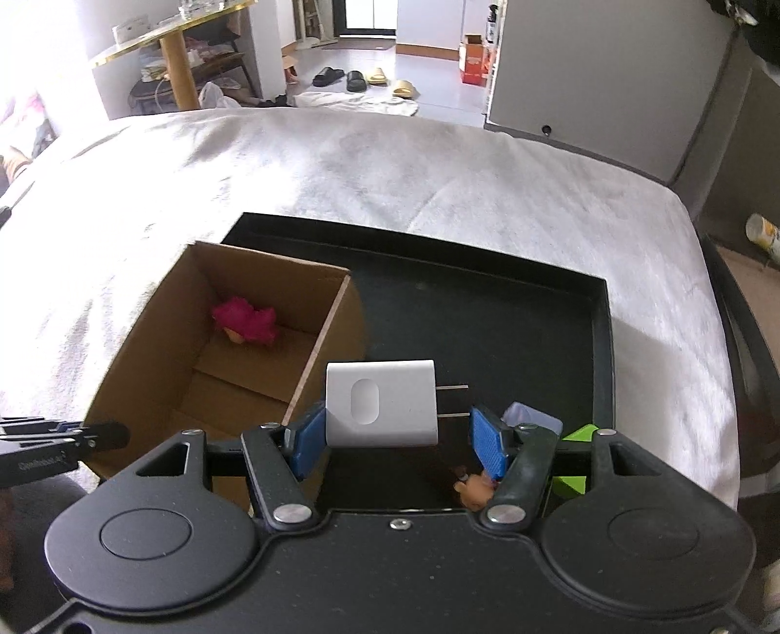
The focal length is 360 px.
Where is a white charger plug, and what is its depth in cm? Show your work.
Location: (380, 399)
Endpoints: (380, 362), (382, 447)
Size in the image = sqrt((382 - 380)**2 + (447 - 362)**2) = 85 px
Physical size ~ 3.3 cm
Depth = focal length * physical size / size in the image = 360 * 3.3 / 85 = 14.0 cm
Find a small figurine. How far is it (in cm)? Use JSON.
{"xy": [473, 489], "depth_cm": 24.5}
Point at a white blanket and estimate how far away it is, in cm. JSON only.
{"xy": [390, 170], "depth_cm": 52.0}
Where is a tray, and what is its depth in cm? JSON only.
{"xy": [463, 302], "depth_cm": 36.9}
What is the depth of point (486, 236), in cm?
44.1
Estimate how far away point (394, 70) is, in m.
2.013
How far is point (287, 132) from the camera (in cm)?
60.0
